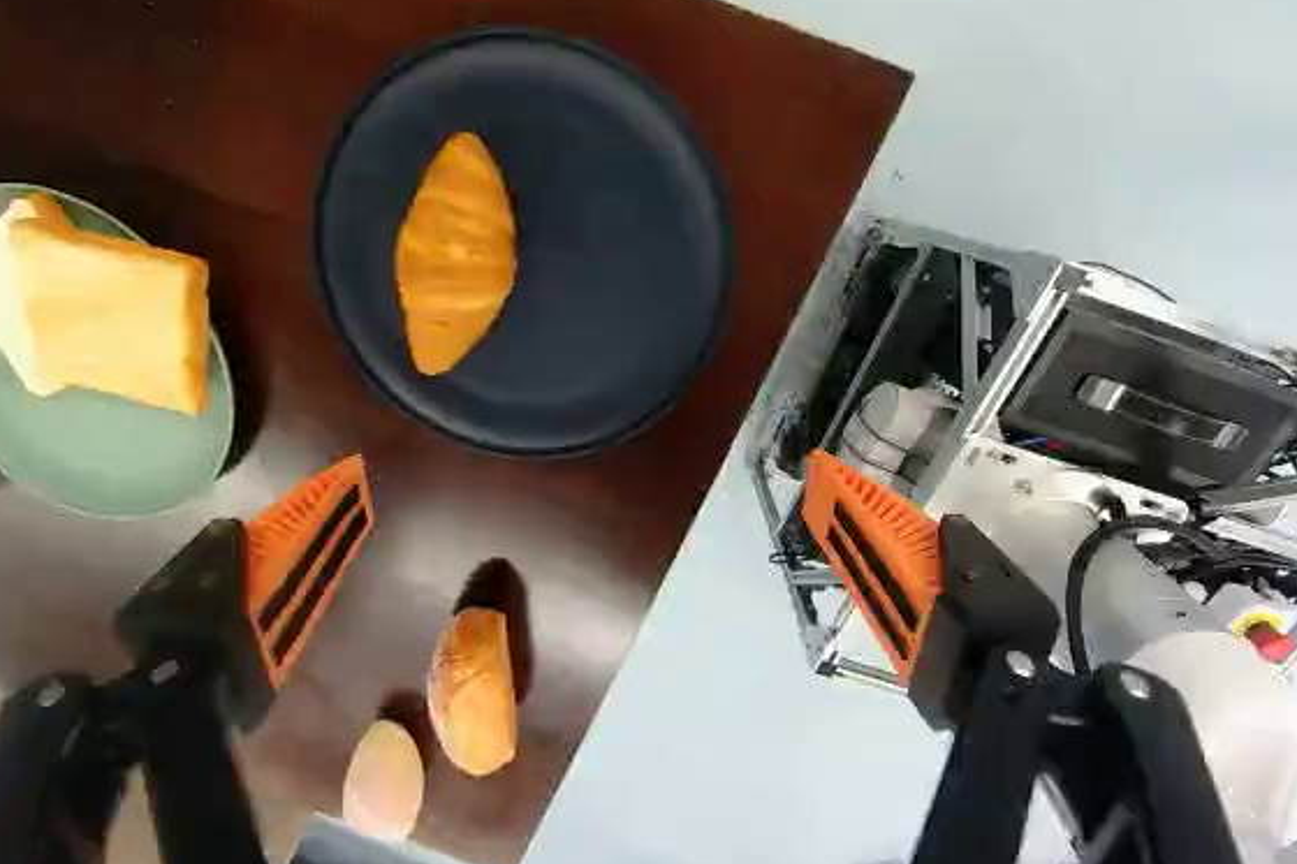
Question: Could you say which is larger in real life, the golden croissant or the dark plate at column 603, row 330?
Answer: The dark plate

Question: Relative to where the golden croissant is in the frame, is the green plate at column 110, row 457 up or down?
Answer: Down

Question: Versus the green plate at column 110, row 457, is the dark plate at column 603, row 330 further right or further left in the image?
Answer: Right

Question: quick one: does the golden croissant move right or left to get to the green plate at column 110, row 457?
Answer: Left

